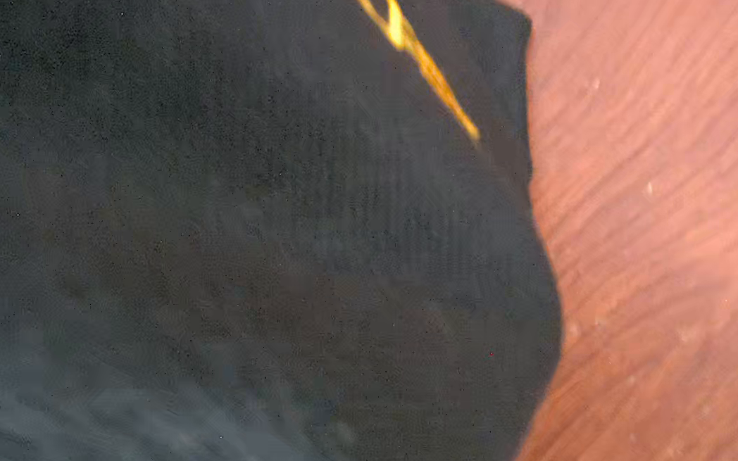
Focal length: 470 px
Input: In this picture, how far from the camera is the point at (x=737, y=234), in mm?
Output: 108mm
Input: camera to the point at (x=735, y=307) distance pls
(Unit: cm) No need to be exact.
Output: 11cm
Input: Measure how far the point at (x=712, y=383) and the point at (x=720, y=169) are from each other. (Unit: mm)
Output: 42mm
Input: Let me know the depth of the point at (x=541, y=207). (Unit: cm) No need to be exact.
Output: 12cm
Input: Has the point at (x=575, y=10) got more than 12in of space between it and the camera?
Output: Nope
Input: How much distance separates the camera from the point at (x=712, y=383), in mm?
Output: 106mm
